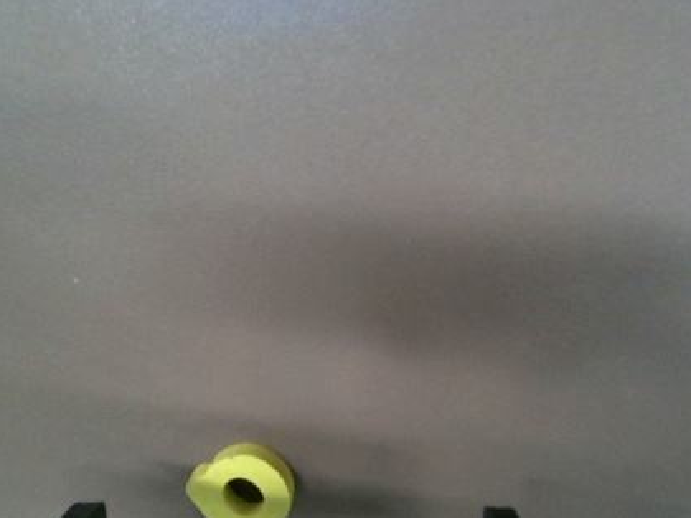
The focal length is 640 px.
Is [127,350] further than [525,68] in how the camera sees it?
Yes

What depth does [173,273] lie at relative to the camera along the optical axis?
6.45 inches

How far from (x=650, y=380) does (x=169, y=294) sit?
12.5 cm

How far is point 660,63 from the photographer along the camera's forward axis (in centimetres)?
14.6

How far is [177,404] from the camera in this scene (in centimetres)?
17.1

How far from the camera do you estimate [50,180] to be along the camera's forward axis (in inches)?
6.35

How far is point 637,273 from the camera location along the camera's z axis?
6.13 inches

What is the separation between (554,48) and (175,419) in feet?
0.439

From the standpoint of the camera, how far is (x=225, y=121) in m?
0.156

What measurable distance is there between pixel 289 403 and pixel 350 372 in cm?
1.9

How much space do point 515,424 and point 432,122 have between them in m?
0.080

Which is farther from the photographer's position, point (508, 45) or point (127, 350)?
point (127, 350)

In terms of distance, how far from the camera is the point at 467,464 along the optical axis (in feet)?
0.554

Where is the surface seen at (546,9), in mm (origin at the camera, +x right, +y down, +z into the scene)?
(45, -56, 146)

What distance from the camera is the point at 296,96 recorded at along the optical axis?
153 millimetres

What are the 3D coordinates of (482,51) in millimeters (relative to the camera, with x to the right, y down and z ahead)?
(31, -47, 148)

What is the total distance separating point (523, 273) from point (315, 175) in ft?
0.185

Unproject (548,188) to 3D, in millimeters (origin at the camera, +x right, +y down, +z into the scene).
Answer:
(48, -17, 153)

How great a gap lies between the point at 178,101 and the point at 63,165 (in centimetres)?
3.4

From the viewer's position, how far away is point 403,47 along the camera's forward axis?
14.9cm
